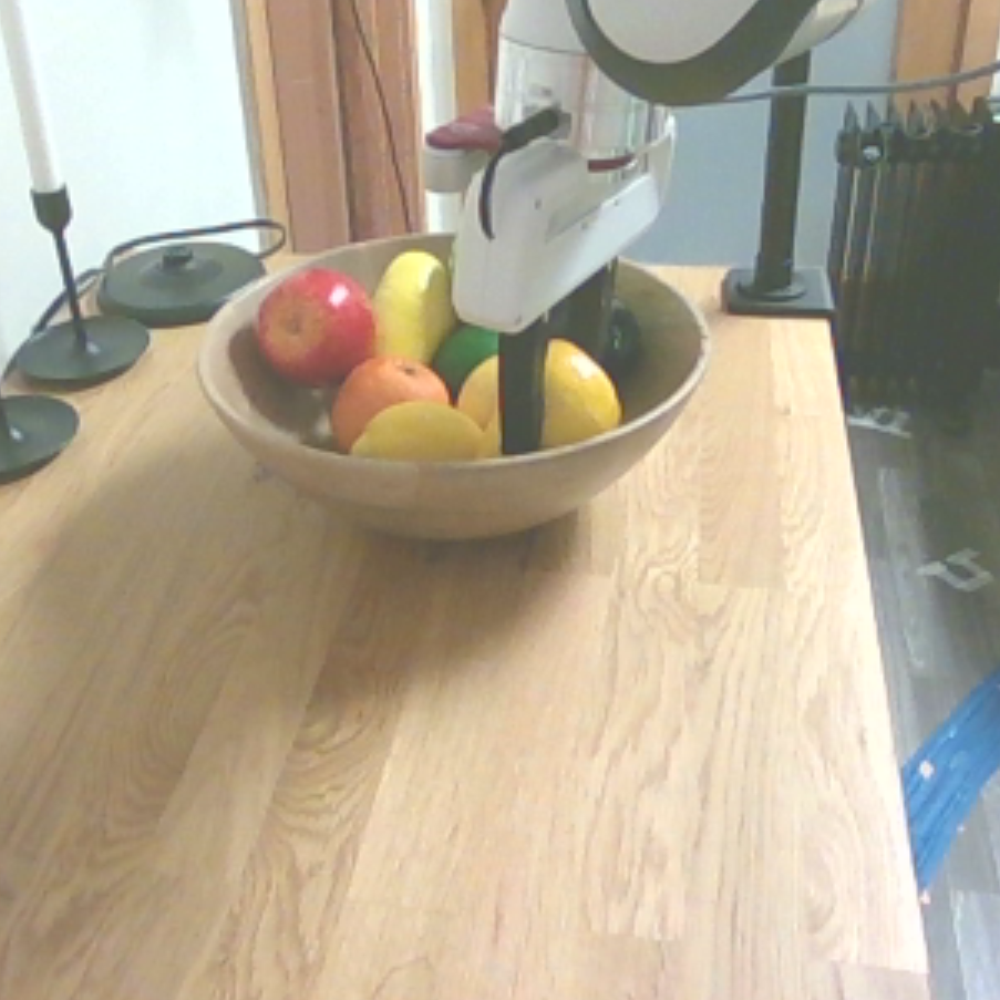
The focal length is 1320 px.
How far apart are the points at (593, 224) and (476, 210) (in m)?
0.092
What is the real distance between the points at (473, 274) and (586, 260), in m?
0.088
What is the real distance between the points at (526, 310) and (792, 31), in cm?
18.8
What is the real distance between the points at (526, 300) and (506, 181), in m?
0.058
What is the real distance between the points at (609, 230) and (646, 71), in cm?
19.7
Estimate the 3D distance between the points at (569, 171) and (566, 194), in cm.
1.1
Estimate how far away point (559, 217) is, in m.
0.639
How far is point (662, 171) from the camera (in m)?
0.746
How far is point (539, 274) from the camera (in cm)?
62.8
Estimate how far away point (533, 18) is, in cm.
61.8
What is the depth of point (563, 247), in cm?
64.6
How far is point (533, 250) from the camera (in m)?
0.613
